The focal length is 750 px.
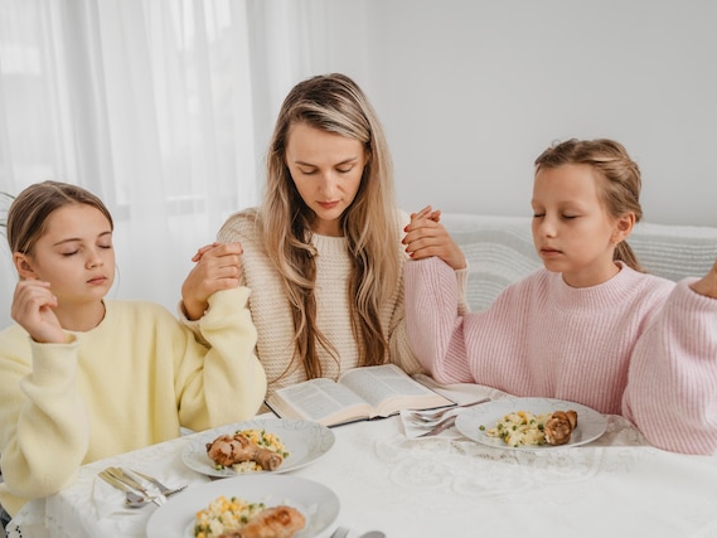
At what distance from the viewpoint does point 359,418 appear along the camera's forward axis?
1.34 m

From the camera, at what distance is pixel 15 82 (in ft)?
8.60

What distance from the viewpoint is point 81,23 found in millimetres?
2769

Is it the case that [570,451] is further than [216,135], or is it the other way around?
[216,135]

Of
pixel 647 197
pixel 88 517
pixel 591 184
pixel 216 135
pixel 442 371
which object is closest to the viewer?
pixel 88 517

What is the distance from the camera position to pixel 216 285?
142 cm

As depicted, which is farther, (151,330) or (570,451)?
(151,330)

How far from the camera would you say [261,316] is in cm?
164

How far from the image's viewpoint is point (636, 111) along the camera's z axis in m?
2.35

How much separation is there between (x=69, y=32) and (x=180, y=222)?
82 centimetres

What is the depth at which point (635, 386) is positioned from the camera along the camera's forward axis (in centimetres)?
118

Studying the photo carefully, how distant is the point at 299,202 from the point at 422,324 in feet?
1.34

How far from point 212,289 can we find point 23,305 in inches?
14.8

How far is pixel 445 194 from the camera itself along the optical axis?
3129mm

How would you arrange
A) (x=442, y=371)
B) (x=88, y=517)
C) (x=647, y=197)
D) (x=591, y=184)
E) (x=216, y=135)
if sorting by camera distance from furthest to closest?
(x=216, y=135)
(x=647, y=197)
(x=442, y=371)
(x=591, y=184)
(x=88, y=517)

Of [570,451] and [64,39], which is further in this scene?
[64,39]

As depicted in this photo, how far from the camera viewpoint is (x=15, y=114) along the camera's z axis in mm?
2633

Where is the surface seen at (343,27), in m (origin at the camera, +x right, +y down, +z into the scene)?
(-0.07, -1.11, 3.42)

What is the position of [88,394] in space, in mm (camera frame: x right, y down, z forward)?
(-485, 227, 1348)

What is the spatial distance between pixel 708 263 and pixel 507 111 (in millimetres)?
1125

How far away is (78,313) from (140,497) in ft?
1.52

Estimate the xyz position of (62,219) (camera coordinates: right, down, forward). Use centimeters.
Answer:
(-51, -9, 130)

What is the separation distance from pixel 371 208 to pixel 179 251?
61.9 inches
